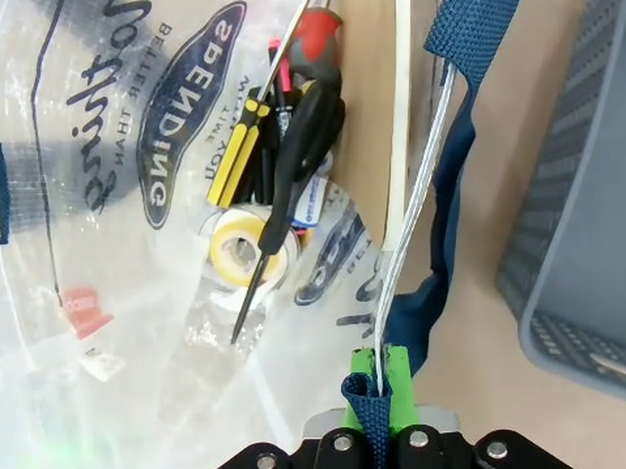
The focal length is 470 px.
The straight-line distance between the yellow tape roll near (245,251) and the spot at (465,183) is 17.2 cm.
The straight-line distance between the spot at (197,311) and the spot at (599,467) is 39.4 cm.
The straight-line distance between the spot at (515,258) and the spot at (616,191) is 12.1 cm.
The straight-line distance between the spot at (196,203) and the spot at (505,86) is 24.8 cm.
